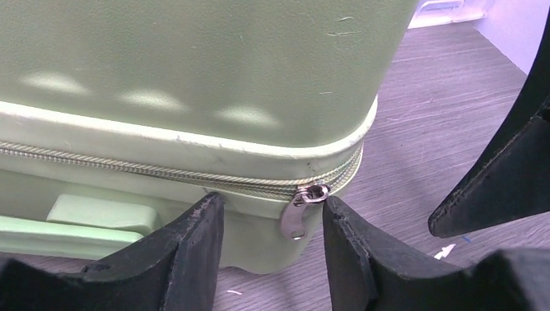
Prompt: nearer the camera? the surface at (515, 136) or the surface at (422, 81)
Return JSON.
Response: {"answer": "surface at (515, 136)"}

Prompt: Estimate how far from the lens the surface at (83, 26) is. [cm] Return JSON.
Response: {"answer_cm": 9.6}

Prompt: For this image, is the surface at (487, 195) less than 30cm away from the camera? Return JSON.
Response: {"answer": true}

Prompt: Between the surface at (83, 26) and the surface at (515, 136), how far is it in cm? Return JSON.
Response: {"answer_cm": 17.1}

